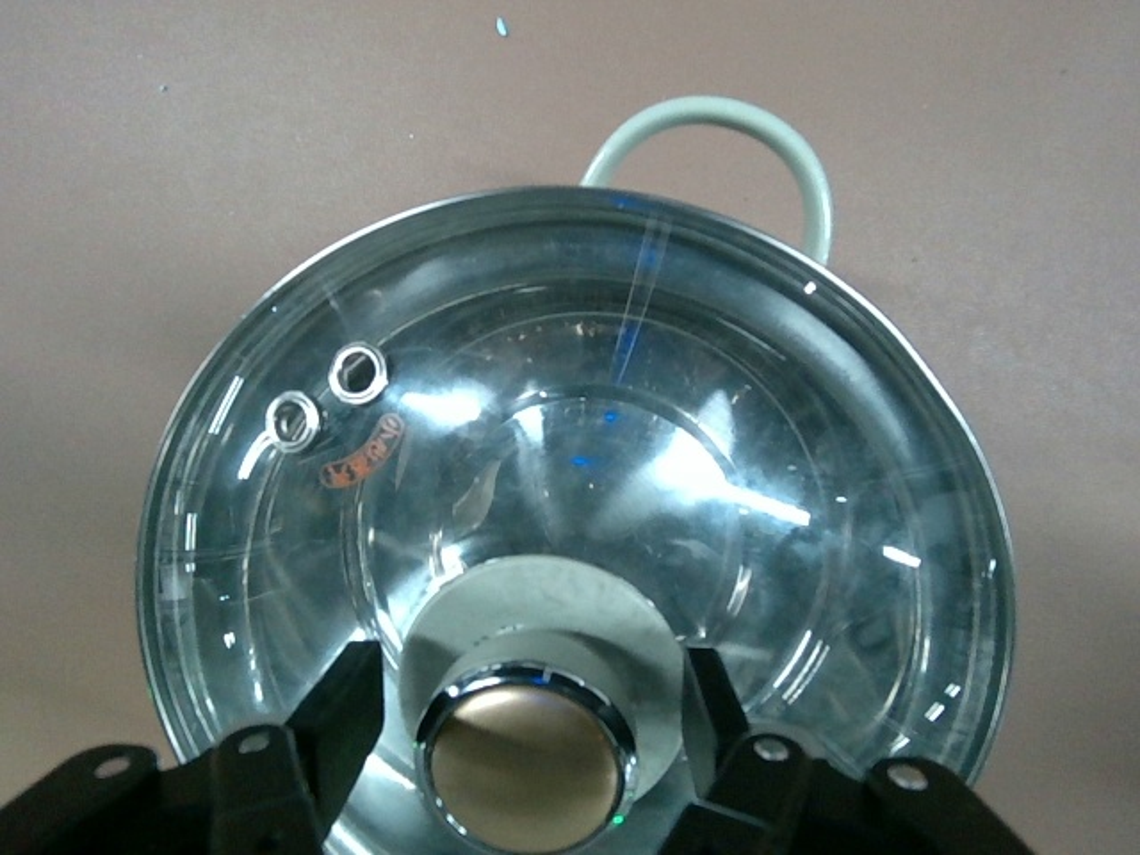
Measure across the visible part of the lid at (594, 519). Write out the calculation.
True size ≈ 23.0 cm
Edge pixels: (142, 524), (1001, 516)
Size in the image = √((1001 − 142)² + (524 − 516)²) = 859 px
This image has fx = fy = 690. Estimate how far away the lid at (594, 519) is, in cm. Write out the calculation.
Distance = focal length × true size ÷ size in the image = 690 × 23.0 ÷ 859 = 18.5 cm
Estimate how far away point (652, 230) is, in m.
0.17
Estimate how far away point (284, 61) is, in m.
0.31
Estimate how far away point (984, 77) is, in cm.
28.6
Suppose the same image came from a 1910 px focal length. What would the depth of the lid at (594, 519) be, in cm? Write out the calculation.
Distance = focal length × true size ÷ size in the image = 1910 × 23.0 ÷ 859 = 51.1 cm
